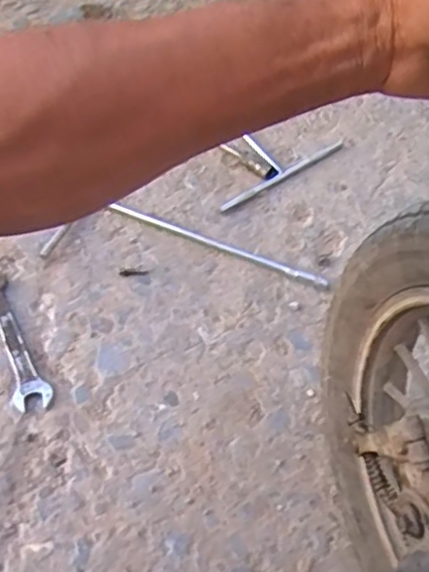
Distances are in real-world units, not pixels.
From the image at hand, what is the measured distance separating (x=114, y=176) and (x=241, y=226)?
43.4cm

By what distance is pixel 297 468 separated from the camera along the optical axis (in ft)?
2.017

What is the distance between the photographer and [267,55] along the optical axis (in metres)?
0.289

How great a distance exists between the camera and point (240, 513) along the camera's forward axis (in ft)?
1.964

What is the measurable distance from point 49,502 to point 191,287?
23.9 cm

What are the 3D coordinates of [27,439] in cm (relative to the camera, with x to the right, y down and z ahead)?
(-16.8, 13.7, 63.0)

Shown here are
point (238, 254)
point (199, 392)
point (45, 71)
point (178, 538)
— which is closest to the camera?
point (45, 71)

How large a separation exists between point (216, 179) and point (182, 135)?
467mm

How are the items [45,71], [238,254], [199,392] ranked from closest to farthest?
[45,71]
[199,392]
[238,254]

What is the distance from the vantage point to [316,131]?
0.799 m

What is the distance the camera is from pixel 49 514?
0.599 meters

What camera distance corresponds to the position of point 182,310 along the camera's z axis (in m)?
0.690

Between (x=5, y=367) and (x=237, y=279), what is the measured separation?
244mm

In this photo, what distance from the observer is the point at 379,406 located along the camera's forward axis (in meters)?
0.517

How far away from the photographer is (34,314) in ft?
2.255

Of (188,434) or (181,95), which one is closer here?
(181,95)

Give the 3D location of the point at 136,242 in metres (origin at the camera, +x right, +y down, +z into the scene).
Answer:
(-0.085, -0.049, 0.727)

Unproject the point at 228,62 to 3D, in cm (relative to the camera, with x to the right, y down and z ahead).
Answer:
(0.6, -10.1, 28.8)

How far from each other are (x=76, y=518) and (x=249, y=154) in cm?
42.3

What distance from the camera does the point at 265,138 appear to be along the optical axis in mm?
801

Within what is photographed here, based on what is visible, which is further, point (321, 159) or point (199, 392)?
point (321, 159)

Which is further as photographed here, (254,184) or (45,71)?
(254,184)

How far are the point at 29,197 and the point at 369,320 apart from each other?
0.277m
